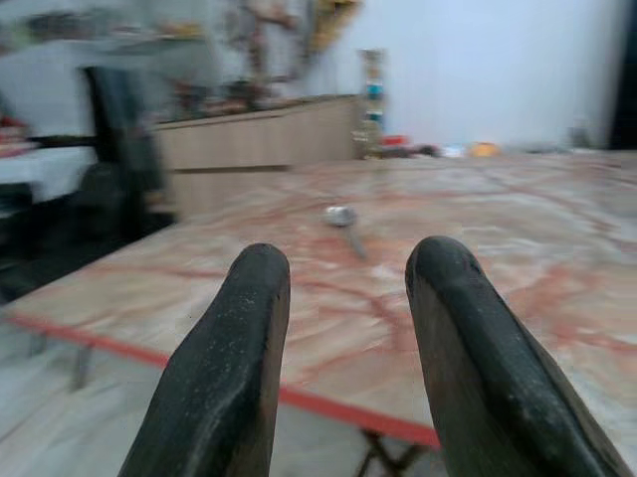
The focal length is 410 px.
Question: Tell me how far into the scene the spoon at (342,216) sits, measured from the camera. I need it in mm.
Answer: 643 mm

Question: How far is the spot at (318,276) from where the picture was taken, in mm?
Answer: 480 mm

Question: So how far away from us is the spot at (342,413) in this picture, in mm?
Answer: 292 mm

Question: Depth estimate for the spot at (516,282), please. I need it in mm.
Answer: 421 mm

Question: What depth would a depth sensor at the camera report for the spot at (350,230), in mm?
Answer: 612 mm

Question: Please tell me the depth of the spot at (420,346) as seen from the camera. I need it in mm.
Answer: 99 mm

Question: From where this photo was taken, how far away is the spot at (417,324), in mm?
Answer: 101 mm

